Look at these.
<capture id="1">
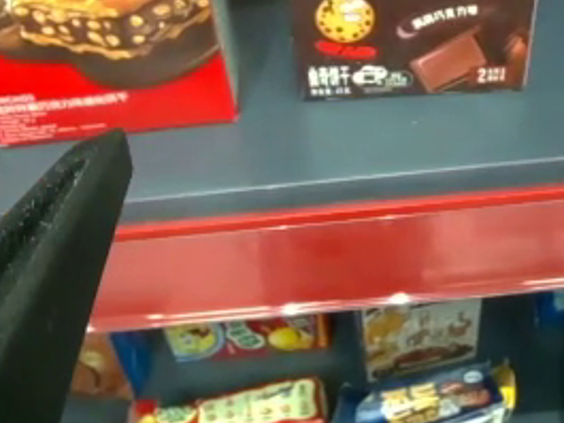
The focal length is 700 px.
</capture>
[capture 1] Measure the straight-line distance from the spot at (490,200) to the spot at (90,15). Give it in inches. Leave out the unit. 6.0
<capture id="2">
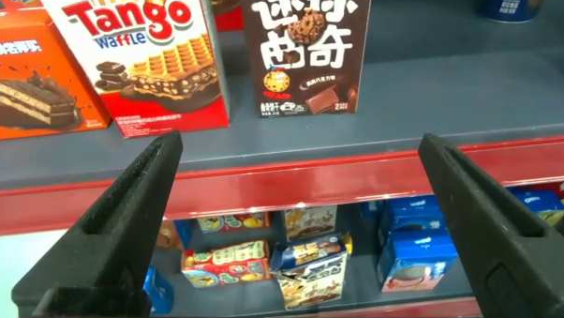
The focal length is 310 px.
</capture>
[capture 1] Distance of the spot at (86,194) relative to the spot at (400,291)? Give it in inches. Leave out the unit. 6.3
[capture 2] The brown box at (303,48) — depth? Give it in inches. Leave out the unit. 9.2
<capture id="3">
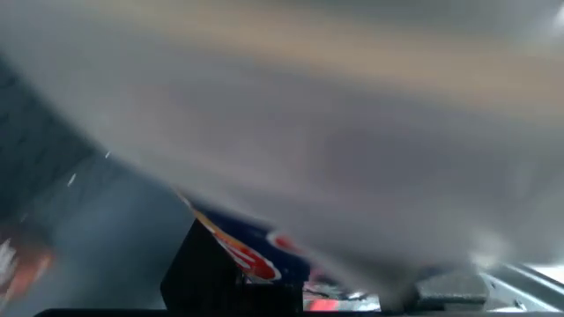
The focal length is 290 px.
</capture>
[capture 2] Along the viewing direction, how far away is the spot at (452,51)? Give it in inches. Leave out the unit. 13.6
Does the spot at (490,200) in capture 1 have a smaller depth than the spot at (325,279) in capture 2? yes
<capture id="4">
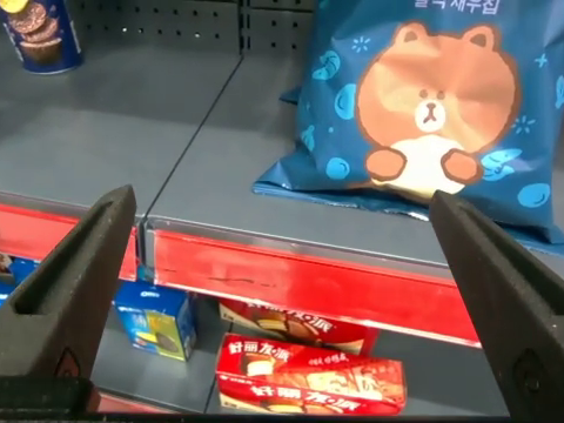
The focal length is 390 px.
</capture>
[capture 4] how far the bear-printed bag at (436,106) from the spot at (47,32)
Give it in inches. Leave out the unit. 15.6
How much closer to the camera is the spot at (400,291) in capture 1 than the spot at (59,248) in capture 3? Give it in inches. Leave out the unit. 2.3
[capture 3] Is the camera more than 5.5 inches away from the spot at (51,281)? yes
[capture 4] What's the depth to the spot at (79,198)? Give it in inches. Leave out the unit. 11.0
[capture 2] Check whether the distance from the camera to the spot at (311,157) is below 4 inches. no
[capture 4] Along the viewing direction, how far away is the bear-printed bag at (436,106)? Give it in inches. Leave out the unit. 8.7
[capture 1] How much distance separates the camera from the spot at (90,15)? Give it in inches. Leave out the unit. 9.5
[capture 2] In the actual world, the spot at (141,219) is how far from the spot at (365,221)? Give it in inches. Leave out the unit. 24.8
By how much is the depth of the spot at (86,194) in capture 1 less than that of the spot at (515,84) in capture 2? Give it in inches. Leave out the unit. 7.4
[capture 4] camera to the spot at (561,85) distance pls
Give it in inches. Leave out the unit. 8.5
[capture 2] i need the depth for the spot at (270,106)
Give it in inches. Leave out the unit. 10.6
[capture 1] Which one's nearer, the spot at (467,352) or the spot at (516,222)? spot at (516,222)
